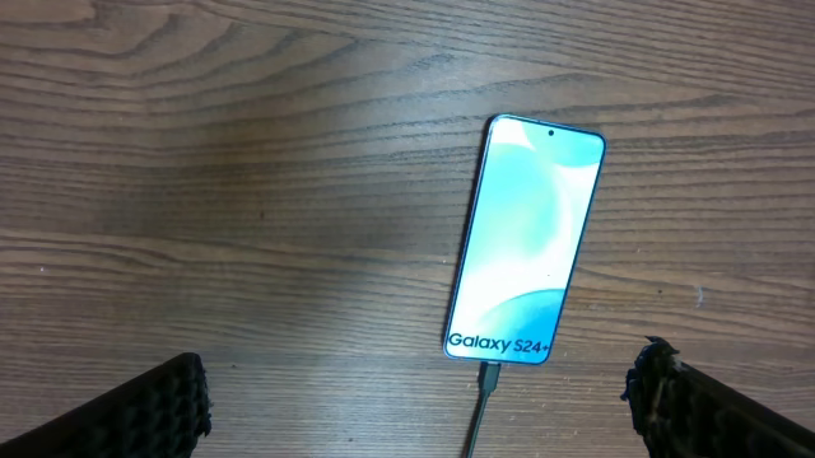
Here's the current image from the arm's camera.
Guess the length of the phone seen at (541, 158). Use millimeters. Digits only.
156
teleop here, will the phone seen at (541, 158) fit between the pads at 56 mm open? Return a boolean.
False
